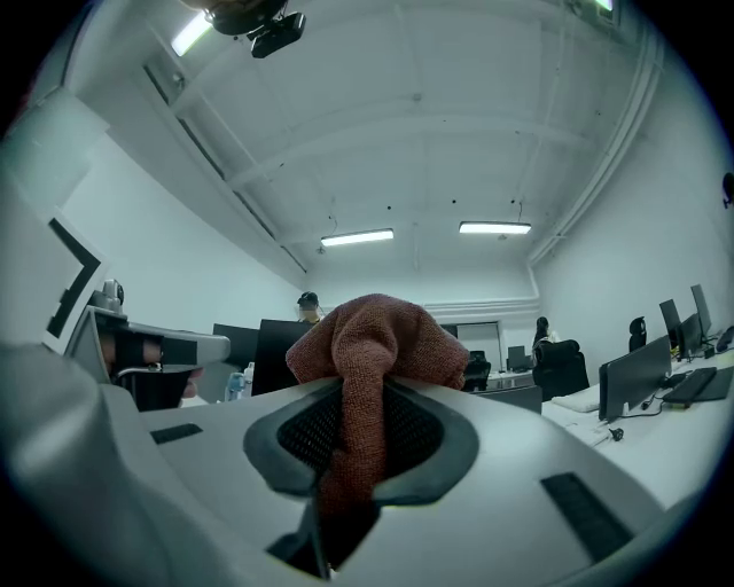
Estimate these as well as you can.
How much farther into the scene does the surface at (x=333, y=258) lie than the surface at (x=313, y=198)? [m]
1.42 m
What's the range from the camera to the surface at (x=477, y=333)? [m]
3.22 m
Now determine: the surface at (x=427, y=225) or the surface at (x=345, y=265), which is farther from the camera?
the surface at (x=345, y=265)
